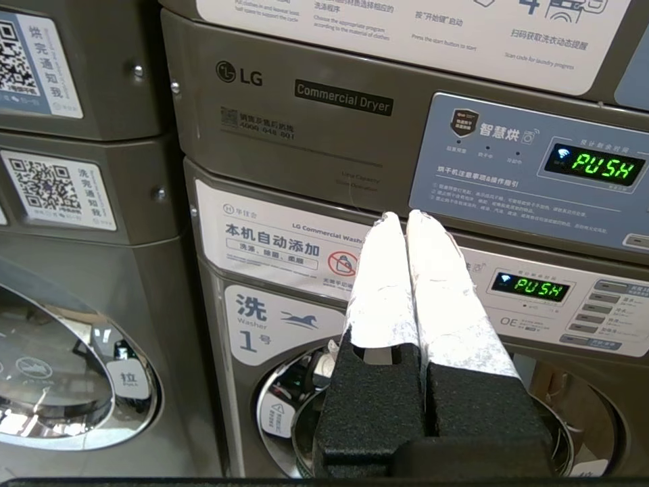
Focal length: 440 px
Can you tell me which is farther away, the spot at (17,197) or the spot at (318,122)?
Answer:
the spot at (17,197)
Assess if the spot at (627,431) is at a larger distance from the camera than the spot at (641,346). True or false?
Answer:
true
How far back from the lens is the spot at (243,212)?
Answer:
around 43.9 cm
